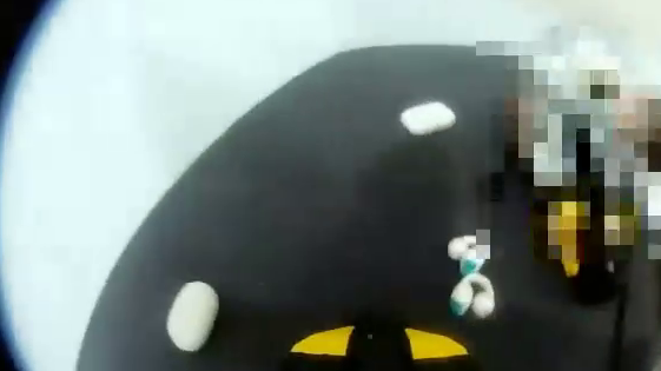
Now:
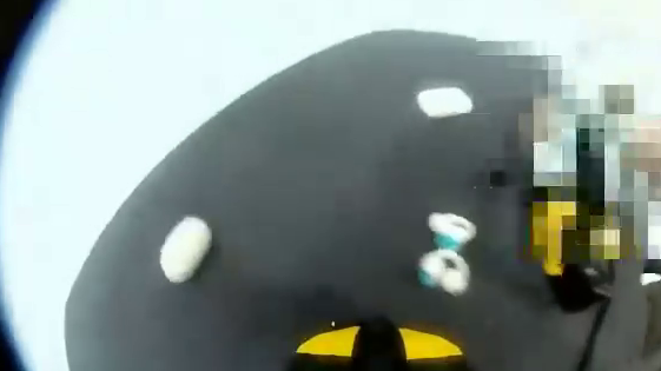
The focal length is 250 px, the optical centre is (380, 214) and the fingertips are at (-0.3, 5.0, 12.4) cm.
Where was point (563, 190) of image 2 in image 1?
[565, 190]
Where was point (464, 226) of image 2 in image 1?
[479, 245]
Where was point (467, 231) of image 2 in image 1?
[479, 249]
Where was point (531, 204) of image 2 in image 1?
[535, 207]
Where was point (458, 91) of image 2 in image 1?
[440, 104]
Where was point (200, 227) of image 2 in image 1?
[207, 290]
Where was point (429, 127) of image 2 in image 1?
[415, 146]
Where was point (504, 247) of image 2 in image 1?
[521, 257]
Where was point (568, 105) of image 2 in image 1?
[553, 105]
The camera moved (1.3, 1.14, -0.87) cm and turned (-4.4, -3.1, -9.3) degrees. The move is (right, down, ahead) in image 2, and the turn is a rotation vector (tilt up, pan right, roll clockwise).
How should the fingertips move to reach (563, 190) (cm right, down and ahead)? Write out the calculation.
Match in image 1: (565, 190)
Lens distortion: too large to triangulate
Estimated depth ≈ 13.6 cm
Right of the camera ≈ 12.5 cm
Down from the camera ≈ -1.7 cm
Offset = (right, down, depth) − fingertips = (12.5, -1.7, 13.6) − (-0.3, 5.0, 12.4) = (12.8, -6.7, 1.2) cm
If I closed now, would that point be between the fingertips? no
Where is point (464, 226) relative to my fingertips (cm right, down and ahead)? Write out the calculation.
Match in image 1: (479, 245)
Lens distortion: small
Corrected for the turn = (479, 245) rotated by (4.4, 3.1, 9.3) degrees = (489, 243)
Shift in x = 489 − 464 = 25 px
Pixels from centre = 489 − 380 = 109 px
Depth = (focal length × move right − pixels from centre × move ahead) ÷ shift = (250 × 1.3 − 109 × (-0.87)) ÷ 25 = (325 − (-94.83)) ÷ 25 = 419.83 ÷ 25 = 16.8 cm
Right of the camera ≈ 5.9 cm
Down from the camera ≈ 0.8 cm
Offset = (right, down, depth) − fingertips = (5.9, 0.8, 16.8) − (-0.3, 5.0, 12.4) = (6.2, -4.2, 4.4) cm
If I closed now, would that point be between the fingertips? no
